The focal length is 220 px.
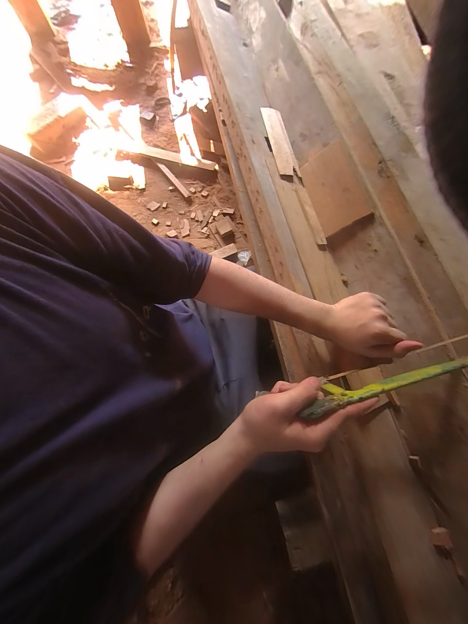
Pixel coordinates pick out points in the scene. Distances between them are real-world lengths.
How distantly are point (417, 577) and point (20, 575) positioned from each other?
0.578 m

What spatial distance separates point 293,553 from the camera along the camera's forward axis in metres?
0.421

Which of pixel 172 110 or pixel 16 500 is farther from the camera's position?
pixel 172 110

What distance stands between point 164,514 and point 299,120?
2.849ft

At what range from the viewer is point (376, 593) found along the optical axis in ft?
1.197

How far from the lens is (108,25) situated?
128.3cm

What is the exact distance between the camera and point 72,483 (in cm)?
17.1

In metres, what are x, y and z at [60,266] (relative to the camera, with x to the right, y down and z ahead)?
(-0.156, -0.041, 0.194)

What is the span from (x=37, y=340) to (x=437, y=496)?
675 mm

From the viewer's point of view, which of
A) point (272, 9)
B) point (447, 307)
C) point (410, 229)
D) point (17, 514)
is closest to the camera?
point (17, 514)

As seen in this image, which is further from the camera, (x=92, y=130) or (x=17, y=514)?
(x=92, y=130)

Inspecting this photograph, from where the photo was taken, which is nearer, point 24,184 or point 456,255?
point 24,184

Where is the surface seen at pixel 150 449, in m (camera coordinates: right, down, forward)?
(-0.105, 0.174, 0.273)

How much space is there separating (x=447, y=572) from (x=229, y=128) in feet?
3.523

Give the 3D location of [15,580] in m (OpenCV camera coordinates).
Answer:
(-0.136, 0.166, 0.133)

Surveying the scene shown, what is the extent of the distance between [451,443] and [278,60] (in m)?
1.008

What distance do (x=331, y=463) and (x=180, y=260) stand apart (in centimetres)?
45.9

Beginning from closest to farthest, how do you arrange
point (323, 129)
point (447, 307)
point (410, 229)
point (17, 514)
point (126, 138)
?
point (17, 514) → point (447, 307) → point (410, 229) → point (323, 129) → point (126, 138)

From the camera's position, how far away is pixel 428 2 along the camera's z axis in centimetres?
79.2

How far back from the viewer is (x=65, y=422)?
0.567 feet

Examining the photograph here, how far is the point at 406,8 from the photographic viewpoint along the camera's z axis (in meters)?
0.803

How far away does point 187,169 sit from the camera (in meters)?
0.953

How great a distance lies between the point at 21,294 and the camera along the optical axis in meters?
0.163
